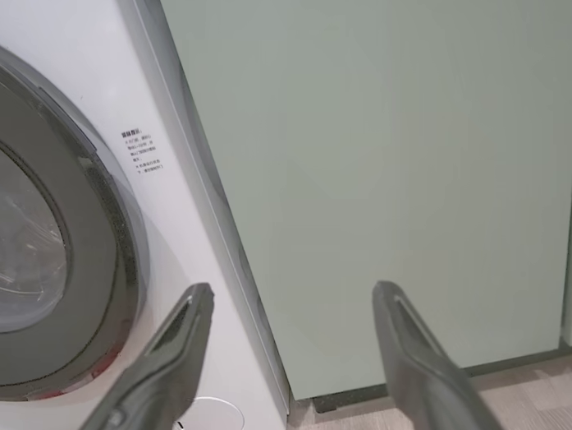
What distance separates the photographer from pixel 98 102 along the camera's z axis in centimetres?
43.7

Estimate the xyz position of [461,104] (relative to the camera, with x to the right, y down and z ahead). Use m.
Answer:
(0.194, -0.121, 0.455)

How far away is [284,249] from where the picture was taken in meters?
0.52

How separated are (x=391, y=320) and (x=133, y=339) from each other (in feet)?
1.77

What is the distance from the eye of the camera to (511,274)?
53.6 cm

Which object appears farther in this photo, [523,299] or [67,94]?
[523,299]

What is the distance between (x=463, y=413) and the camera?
65mm

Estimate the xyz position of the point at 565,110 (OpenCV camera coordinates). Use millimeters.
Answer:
(316, -118, 459)

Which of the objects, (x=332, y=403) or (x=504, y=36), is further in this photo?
(x=332, y=403)

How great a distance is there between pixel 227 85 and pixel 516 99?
0.32m

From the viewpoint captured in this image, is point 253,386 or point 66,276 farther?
point 253,386

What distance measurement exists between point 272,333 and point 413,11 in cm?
42.5

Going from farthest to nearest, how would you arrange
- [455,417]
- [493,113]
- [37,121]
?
[493,113] → [37,121] → [455,417]

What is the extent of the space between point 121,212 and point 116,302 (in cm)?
11.6

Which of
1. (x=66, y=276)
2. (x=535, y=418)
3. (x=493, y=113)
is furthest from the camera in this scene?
(x=535, y=418)

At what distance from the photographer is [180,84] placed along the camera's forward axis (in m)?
0.46

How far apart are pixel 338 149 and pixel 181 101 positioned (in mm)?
182

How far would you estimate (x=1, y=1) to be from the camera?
0.41 m

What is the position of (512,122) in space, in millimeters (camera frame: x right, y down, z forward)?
(257, -104, 463)

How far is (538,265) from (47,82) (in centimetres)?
63.2

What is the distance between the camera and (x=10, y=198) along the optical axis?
19.48 inches

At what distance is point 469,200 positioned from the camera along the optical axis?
49.5cm

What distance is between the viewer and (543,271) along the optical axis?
1.754 feet
